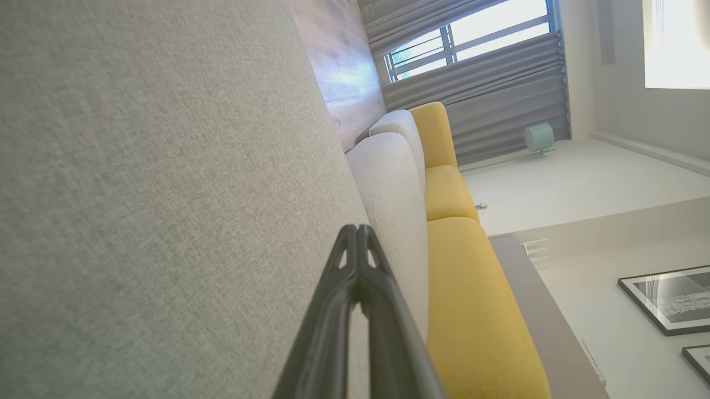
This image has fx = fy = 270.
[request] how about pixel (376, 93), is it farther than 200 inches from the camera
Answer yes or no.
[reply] No
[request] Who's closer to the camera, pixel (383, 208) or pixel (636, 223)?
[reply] Pixel (383, 208)
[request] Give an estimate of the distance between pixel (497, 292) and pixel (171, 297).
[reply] 46.0 inches
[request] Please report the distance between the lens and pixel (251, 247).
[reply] 6.5 inches
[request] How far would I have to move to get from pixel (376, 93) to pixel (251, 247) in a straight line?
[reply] 122.4 inches
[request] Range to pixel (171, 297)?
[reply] 4.7 inches
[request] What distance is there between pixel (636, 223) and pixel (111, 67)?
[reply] 97.5 inches
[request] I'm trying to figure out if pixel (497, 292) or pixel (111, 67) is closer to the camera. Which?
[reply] Pixel (111, 67)
